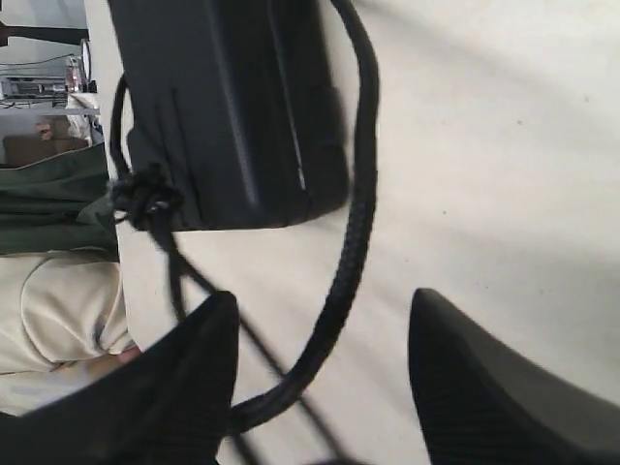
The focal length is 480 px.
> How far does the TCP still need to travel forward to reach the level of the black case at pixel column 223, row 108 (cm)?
Approx. 12.4 cm
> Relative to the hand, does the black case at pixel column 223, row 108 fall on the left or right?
Left
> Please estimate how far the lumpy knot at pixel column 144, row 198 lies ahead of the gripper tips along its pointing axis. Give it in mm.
Approx. 193 mm
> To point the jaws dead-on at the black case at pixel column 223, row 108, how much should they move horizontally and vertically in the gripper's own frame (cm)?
4.0 cm to the left; 4.2 cm up
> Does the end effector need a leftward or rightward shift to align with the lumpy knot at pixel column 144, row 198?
Left
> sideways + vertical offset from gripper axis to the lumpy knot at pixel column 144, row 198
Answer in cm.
10.5 cm to the left; 2.5 cm down
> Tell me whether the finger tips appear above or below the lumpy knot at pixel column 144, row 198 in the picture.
Below
